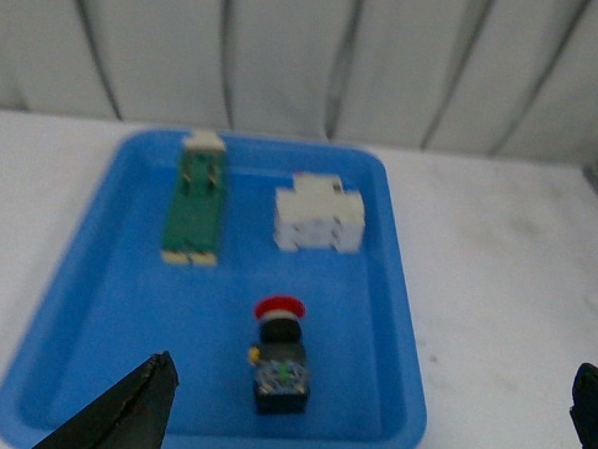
How far back from the lens is the surface at (225, 131)? Tell me briefly.
57.2 centimeters.
Roughly how far is the surface at (121, 105) from the surface at (78, 316) in the actual scene? Tell me briefly.
Looks like 28.3 centimeters.
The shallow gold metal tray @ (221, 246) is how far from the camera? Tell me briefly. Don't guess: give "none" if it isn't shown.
none
Depth reading at the blue tray @ (90, 322)? Tell me briefly. Don't guess: give "none" if it isn't shown.
Depth: 35.8 centimeters.
